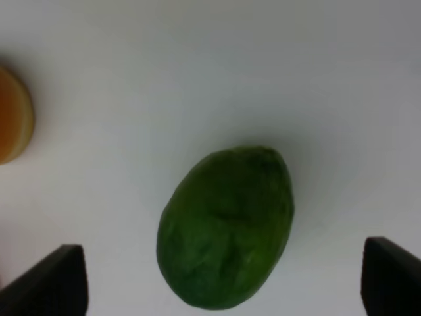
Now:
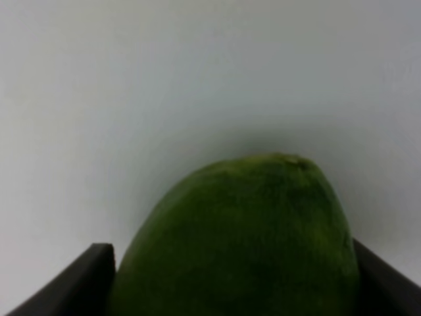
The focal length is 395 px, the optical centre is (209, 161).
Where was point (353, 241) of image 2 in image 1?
on the gripper
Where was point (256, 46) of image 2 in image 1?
[258, 93]
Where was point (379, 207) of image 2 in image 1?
[327, 198]
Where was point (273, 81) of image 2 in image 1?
[267, 114]
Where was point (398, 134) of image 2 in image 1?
[341, 153]
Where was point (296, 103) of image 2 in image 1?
[280, 129]
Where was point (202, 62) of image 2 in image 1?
[224, 100]
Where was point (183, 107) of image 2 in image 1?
[210, 126]
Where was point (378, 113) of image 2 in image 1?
[330, 139]
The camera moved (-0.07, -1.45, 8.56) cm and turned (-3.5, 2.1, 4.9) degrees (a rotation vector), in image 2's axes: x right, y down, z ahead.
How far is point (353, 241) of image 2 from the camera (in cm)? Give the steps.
Match in image 1: it moves with the camera, so can't triangulate
Estimated depth ≈ 11.5 cm
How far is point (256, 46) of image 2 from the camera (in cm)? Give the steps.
Match in image 1: (258, 93)
Lens distortion: small
Corrected for the turn = (258, 93) rotated by (3.5, -2.1, -4.9) degrees = (237, 65)
Disparity in x = 237 − 256 = -19 px
Pixels from centre = 237 − 209 = 28 px
Depth = (focal length × move right − pixels from centre × move ahead) ÷ disparity = (395 × (-0.07) − 28 × 8.56) ÷ (-19) = (-27.65 − 239.68) ÷ (-19) = -267.33 ÷ (-19) = 14.1 cm
